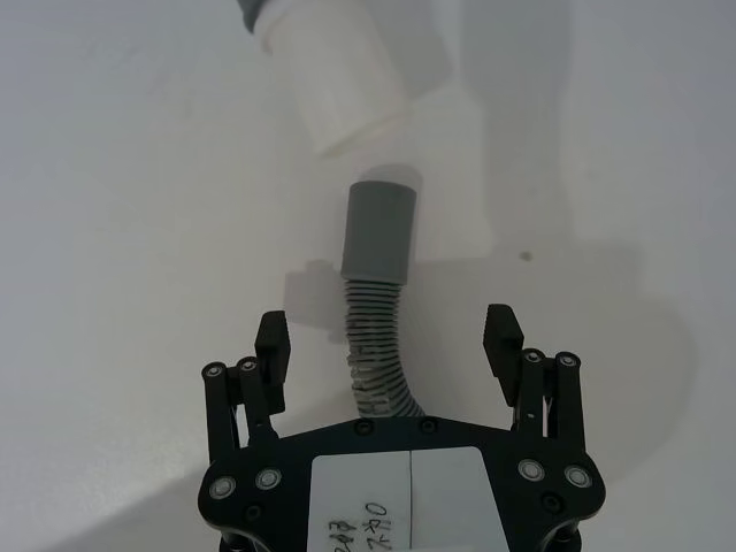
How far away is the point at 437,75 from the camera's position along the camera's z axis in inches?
8.21

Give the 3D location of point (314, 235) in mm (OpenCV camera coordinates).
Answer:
(-26, -19, 210)

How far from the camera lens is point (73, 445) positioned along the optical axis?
0.211 metres

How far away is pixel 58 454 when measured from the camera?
0.692 ft

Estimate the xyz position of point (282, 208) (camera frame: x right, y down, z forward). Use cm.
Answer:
(-4.1, -3.1, 21.0)

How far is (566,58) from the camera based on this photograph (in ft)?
0.684

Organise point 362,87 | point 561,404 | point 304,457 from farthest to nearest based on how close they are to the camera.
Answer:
point 362,87 → point 561,404 → point 304,457

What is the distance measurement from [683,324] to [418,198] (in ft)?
0.448

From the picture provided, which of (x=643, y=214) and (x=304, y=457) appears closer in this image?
(x=304, y=457)

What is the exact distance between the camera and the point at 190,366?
0.211 metres

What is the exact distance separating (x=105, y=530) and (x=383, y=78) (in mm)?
247

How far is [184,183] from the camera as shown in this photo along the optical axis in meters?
0.211

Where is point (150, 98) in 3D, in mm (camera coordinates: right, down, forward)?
(-103, -83, 210)

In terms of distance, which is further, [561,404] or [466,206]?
[466,206]

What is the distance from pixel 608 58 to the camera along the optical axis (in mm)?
209

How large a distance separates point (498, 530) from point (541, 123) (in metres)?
0.179

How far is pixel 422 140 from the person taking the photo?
20.9 cm

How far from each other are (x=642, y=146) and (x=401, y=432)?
18.2 cm

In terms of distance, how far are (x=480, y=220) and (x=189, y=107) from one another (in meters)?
0.145

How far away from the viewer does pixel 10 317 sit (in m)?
0.212

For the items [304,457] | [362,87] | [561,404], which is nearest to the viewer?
[304,457]

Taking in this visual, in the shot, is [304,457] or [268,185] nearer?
[304,457]

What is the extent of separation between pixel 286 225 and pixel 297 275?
0.077ft
